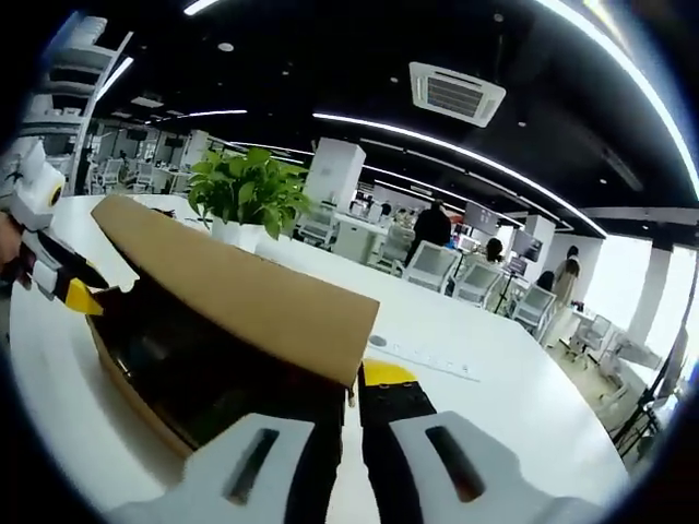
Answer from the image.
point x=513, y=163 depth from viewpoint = 290 centimetres.
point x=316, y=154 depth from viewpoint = 534 centimetres.
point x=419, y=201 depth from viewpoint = 548 centimetres.
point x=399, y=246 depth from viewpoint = 301 centimetres.
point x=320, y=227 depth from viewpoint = 332 centimetres.
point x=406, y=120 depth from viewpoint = 315 centimetres.
